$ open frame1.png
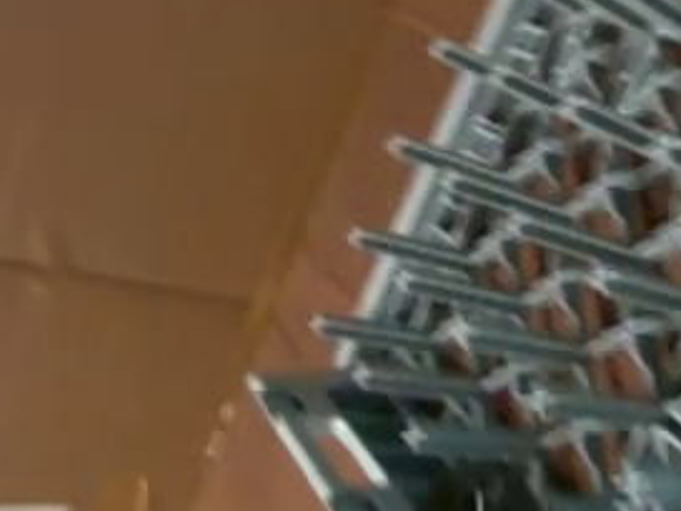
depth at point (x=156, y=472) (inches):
27.6
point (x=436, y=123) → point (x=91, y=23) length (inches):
9.3
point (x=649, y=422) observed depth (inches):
13.4
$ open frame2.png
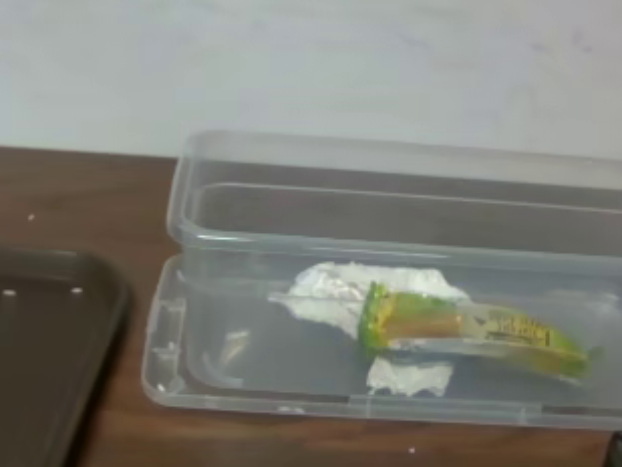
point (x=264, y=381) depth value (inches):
13.8
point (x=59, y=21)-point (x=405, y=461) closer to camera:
point (x=405, y=461)
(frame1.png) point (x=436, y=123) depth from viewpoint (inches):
21.5
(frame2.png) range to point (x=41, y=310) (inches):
15.0
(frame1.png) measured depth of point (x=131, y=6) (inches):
22.3
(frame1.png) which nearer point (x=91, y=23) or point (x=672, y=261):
point (x=672, y=261)
